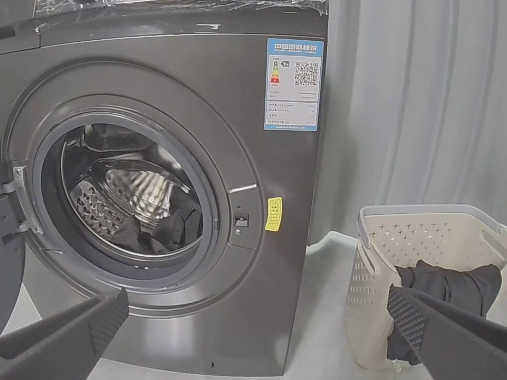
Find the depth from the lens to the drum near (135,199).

71.0 centimetres

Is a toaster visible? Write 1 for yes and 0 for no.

0

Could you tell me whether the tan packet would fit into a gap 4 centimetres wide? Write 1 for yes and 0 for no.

I can't tell, because I don't see any tan packet.

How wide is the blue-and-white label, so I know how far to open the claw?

6.6 centimetres

